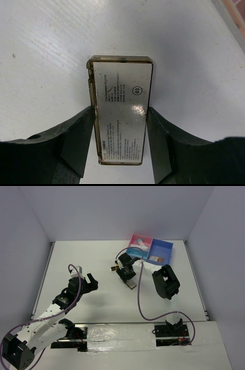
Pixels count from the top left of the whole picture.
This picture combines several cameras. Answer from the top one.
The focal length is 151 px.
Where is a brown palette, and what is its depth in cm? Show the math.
Location: (120, 127)
Edge pixels: (93, 109), (147, 111)
Apparent size = sqrt((147 - 93)**2 + (111 - 109)**2) = 54 px
True size ~ 5.0 cm
Distance = focal length * true size / apparent size = 151 * 5.0 / 54 = 14.0 cm
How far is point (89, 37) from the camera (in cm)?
11.5
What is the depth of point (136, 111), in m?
0.14
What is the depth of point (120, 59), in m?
0.12
